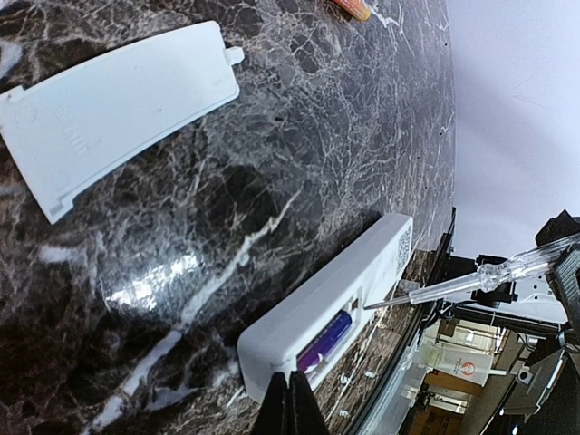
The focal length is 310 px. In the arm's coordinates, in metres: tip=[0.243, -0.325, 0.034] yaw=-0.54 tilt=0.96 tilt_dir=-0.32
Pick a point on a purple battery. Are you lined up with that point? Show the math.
Purple battery: pixel (324, 342)
Where the gripper would land, going straight down: (253, 366)
Offset right in the picture ≈ 0.026 m
Offset up in the picture ≈ 0.002 m
Picture right, in the arm's axes = (cos(yaw), sin(yaw)) = (cos(-0.54), sin(-0.54)) = (0.858, -0.514)
Picture up, in the arm's axes = (-sin(yaw), cos(yaw)) = (0.514, 0.858)
Move = offset right × picture right + offset up × picture up = 0.026 × (0.858, -0.514) + 0.002 × (0.514, 0.858) = (0.023, -0.012) m
New position = tip + move = (0.243, -0.325) + (0.023, -0.012) = (0.266, -0.337) m
Length of the move = √(0.023² + (-0.012)²) = 0.026 m
Lined up (within 0.02 m)? 0.026 ≥ 0.02, so no
